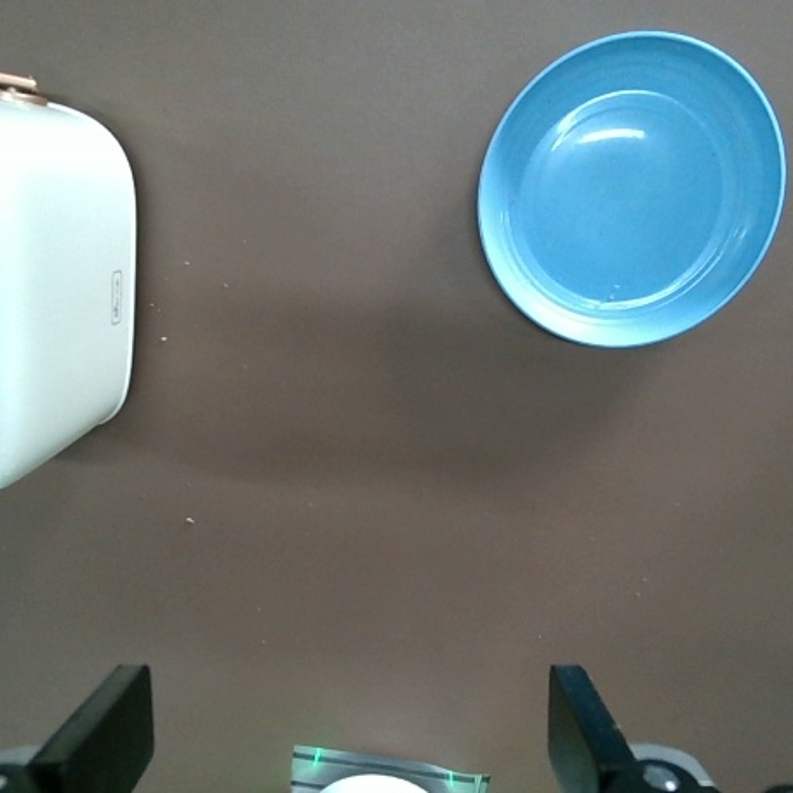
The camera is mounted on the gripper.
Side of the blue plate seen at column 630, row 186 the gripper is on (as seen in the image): left
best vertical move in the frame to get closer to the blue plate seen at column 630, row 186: up
